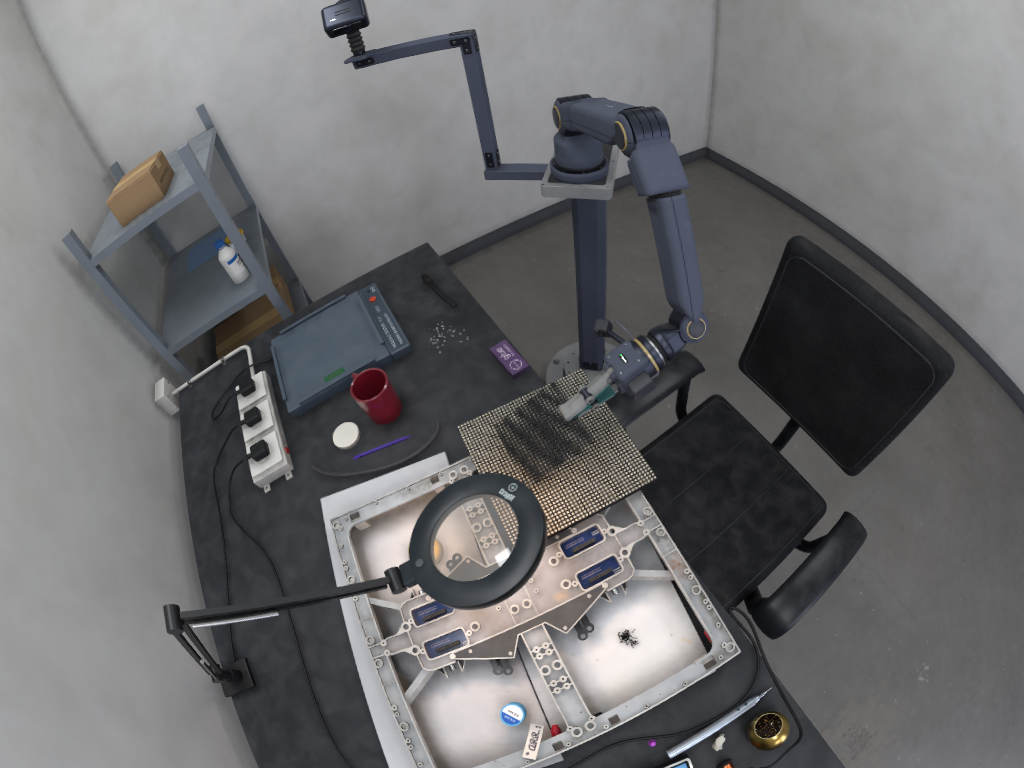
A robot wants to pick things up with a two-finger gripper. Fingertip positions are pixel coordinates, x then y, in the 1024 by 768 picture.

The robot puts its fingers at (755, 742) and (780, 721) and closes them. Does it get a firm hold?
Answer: No

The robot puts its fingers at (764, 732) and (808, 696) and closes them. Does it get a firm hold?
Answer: No

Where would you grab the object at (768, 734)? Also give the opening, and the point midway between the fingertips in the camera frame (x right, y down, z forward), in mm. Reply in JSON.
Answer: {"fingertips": [[755, 754], [777, 705]], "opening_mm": 83, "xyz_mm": [375, 509, 456]}

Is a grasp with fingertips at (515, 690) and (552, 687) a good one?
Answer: No

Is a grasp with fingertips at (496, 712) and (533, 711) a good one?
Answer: Yes

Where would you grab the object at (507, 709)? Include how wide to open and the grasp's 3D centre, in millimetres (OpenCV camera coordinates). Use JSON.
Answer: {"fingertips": [[502, 700], [526, 725]], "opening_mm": 56, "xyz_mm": [4, 494, 559]}

